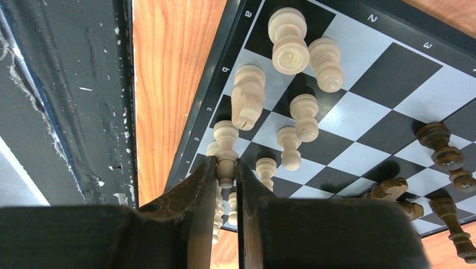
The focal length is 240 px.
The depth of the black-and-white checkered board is 5 inches.
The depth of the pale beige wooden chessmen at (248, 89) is 4 inches.
